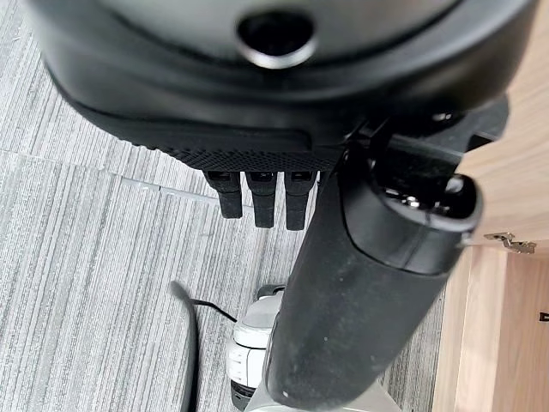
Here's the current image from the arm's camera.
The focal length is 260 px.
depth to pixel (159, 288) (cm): 56.6
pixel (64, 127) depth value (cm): 55.7
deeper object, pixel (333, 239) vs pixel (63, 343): pixel (63, 343)
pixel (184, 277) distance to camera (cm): 57.8
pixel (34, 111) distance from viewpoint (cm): 54.7
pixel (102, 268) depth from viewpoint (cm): 55.0
